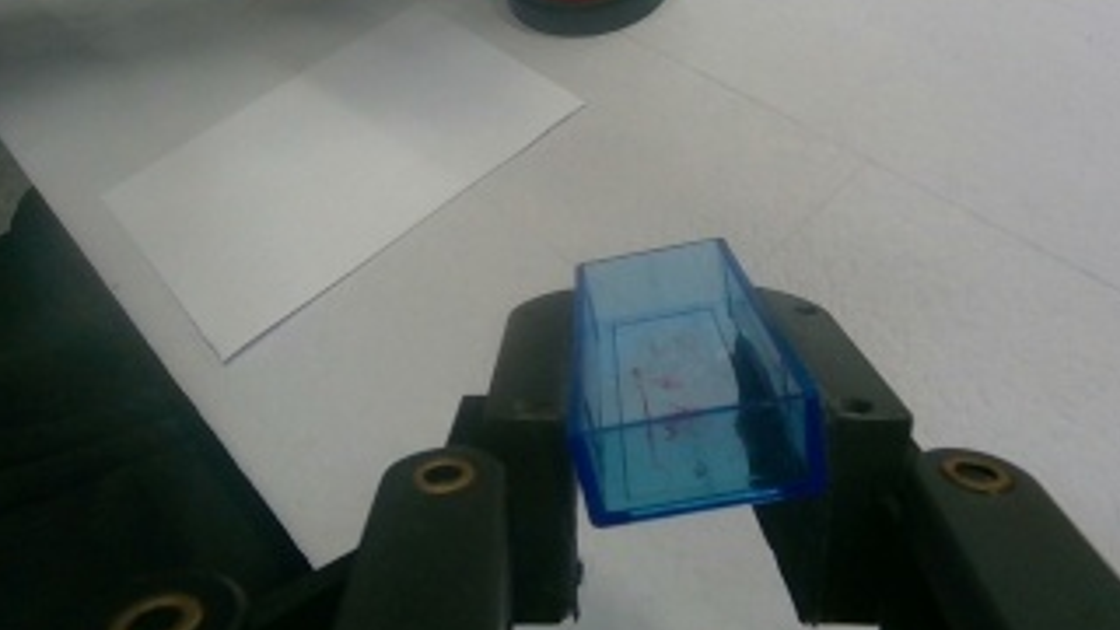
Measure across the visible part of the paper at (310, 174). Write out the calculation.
Actual span ≈ 14.5 cm
Endpoints: (167, 276), (493, 47)
Span in pixels = sqrt((493 - 167)^2 + (276 - 47)^2) = 398 px
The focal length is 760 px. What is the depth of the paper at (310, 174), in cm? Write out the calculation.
Depth = focal length * actual span / span in pixels = 760 * 14.5 / 398 = 27.7 cm
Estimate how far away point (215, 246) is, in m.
0.26
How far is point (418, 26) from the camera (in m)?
0.31
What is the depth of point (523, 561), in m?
0.08
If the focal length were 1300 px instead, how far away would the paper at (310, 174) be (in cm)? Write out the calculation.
Depth = focal length * actual span / span in pixels = 1300 * 14.5 / 398 = 47.4 cm
